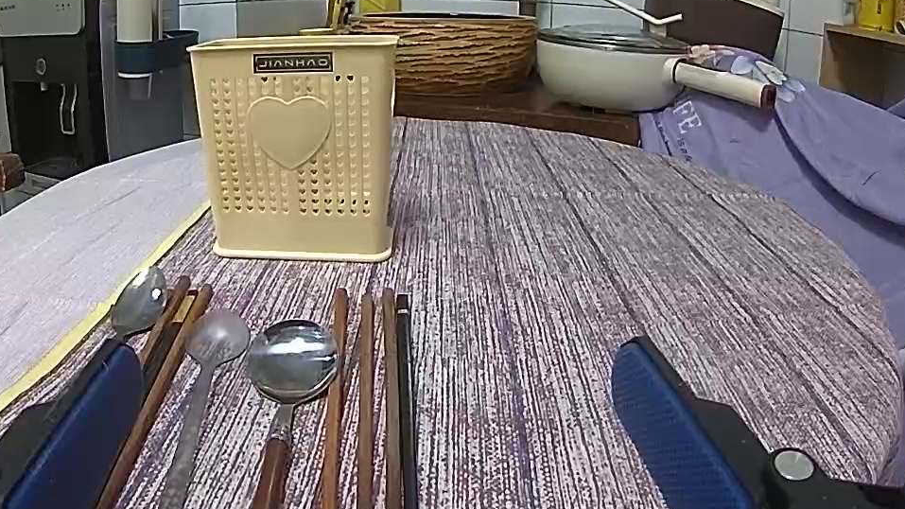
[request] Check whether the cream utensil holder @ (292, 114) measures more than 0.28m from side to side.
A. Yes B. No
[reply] B
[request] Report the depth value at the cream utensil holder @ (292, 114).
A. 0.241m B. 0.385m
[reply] B
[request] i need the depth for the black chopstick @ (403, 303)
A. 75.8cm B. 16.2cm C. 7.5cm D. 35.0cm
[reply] D
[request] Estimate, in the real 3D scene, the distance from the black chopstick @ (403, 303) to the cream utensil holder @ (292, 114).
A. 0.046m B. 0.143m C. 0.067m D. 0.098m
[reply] B
